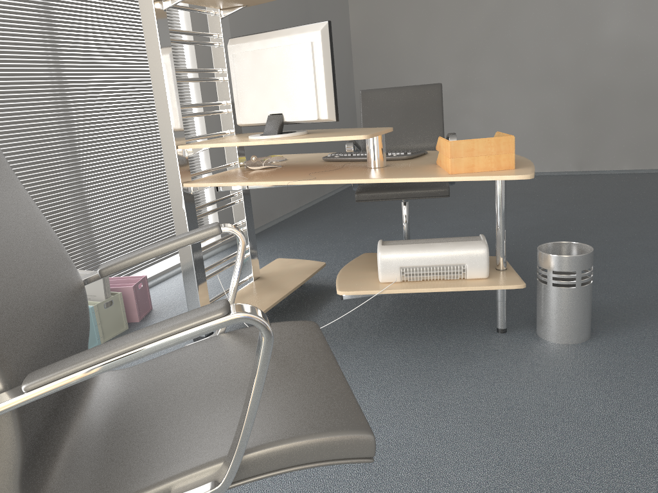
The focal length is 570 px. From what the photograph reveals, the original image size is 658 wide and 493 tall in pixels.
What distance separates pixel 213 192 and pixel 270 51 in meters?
1.97

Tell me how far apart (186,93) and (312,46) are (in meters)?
1.97

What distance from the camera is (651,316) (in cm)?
245

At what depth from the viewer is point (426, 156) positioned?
2.55m

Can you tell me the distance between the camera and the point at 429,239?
2.32 meters

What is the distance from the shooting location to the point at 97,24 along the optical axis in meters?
3.16

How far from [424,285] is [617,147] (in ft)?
14.9

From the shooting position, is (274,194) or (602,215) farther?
(274,194)

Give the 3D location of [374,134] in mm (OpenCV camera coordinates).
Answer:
(169, -411, 2090)

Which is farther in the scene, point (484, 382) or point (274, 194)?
point (274, 194)

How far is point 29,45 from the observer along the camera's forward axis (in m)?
2.76

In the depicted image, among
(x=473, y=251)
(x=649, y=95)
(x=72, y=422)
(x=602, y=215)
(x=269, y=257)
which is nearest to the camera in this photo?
(x=72, y=422)

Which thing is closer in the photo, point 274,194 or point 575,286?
point 575,286

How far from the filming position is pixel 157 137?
3.63 metres

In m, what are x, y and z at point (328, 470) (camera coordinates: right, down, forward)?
(0.00, 0.64, 1.64)

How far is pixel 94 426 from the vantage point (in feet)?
3.40

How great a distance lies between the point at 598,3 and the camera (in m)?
5.53

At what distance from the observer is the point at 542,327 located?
2.32 metres

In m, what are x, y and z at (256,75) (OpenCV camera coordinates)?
(-0.30, -0.71, 2.35)

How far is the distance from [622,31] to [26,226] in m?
5.98

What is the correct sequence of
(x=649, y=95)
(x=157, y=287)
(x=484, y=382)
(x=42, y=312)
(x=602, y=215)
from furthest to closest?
(x=649, y=95) → (x=602, y=215) → (x=157, y=287) → (x=484, y=382) → (x=42, y=312)

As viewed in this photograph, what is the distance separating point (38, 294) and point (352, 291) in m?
1.44

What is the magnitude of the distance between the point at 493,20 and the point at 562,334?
15.2 ft
